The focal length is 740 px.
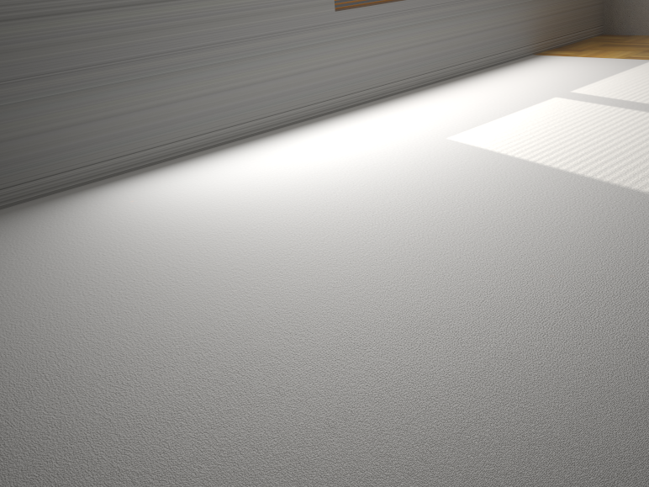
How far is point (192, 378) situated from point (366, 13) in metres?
3.60

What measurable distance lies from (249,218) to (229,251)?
1.17 feet

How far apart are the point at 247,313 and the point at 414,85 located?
141 inches

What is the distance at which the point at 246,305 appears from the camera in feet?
7.80

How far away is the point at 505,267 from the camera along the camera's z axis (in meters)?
2.49

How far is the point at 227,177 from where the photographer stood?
12.2 ft

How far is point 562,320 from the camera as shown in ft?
7.00

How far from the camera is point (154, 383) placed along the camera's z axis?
2003 millimetres

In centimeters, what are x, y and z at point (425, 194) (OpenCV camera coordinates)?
(44, -21, 323)

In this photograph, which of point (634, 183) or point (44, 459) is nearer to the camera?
point (44, 459)

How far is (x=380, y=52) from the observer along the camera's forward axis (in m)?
5.16

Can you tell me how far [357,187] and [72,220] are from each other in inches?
50.4

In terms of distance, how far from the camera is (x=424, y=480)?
158 cm

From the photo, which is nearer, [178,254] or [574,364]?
[574,364]

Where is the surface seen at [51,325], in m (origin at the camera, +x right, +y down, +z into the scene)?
(-0.85, 0.25, 2.36)

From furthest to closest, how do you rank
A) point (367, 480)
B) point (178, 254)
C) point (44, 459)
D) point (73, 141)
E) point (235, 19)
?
1. point (235, 19)
2. point (73, 141)
3. point (178, 254)
4. point (44, 459)
5. point (367, 480)

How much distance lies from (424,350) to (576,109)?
2959 mm

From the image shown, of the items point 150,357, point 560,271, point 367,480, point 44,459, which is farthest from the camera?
point 560,271

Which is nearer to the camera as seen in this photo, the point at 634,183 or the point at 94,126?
the point at 634,183

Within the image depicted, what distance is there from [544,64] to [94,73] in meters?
3.88

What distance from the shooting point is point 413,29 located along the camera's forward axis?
5.35 m

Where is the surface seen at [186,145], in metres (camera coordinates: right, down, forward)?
(-0.79, -0.56, 4.18)

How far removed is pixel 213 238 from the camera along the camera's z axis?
9.67 feet
